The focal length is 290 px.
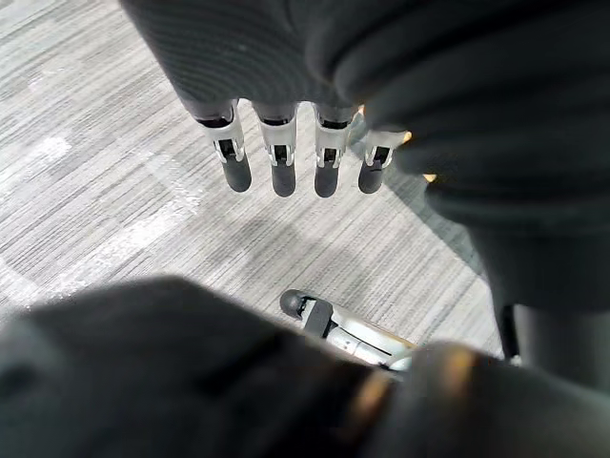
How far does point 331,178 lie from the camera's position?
178 mm

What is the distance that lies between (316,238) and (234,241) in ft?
0.57

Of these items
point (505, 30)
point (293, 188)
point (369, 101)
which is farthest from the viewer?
point (293, 188)

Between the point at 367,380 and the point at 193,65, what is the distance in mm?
96

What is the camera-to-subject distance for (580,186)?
5.1 centimetres

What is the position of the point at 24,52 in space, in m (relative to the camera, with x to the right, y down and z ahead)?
(-0.688, -0.442, 0.669)

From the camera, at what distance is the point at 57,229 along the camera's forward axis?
22.88 inches

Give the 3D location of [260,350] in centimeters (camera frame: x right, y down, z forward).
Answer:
(-1.4, 3.0, 7.8)

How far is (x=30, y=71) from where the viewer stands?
65.8 centimetres

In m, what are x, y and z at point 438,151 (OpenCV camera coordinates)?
(0.028, -0.019, 0.064)

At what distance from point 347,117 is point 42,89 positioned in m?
0.87

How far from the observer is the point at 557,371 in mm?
64

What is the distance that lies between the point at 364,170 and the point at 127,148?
66.2 centimetres

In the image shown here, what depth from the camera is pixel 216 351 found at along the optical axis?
7.6 centimetres

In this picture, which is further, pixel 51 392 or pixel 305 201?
pixel 305 201

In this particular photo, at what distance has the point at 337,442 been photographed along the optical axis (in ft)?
0.20

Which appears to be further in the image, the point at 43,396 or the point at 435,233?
the point at 435,233

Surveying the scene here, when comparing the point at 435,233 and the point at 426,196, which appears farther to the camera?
the point at 435,233

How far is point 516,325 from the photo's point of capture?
0.07m

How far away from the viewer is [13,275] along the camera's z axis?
1.824ft

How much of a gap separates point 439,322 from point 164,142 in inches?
28.36

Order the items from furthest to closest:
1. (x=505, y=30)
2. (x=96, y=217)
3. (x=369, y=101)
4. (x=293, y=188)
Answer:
1. (x=96, y=217)
2. (x=293, y=188)
3. (x=369, y=101)
4. (x=505, y=30)
